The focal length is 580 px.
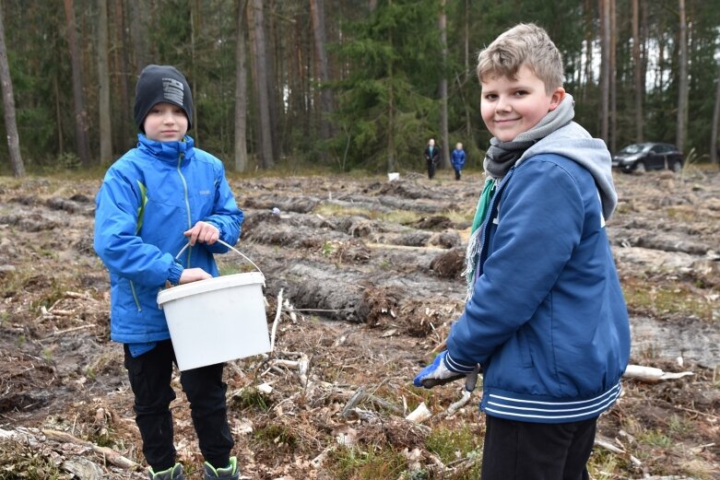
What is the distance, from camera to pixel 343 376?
4.08m

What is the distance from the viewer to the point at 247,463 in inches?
120

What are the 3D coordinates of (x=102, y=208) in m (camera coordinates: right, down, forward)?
(-1.02, -0.12, 2.29)

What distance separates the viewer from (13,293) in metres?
6.04

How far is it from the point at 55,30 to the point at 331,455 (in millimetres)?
28977

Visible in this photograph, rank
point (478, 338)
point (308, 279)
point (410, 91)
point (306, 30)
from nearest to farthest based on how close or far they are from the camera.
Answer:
point (478, 338)
point (308, 279)
point (410, 91)
point (306, 30)

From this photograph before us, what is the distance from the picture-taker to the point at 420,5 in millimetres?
22797

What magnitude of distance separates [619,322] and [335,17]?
29.9 metres

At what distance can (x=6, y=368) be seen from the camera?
4.05m

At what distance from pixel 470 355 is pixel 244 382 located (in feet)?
8.37

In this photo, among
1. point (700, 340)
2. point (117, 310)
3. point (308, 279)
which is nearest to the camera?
point (117, 310)

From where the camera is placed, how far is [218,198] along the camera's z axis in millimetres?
2707

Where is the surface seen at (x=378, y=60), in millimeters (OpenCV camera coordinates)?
(734, -7154, 23031)

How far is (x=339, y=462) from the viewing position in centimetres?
298

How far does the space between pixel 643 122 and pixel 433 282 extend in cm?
3382

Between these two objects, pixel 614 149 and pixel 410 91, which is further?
pixel 614 149

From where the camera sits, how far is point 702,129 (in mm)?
33812

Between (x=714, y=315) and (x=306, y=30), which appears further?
(x=306, y=30)

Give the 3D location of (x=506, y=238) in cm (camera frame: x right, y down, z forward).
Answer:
(40, -1, 158)

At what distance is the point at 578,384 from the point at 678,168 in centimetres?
2751

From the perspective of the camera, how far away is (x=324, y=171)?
2538 cm

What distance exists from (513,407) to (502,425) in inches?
3.7
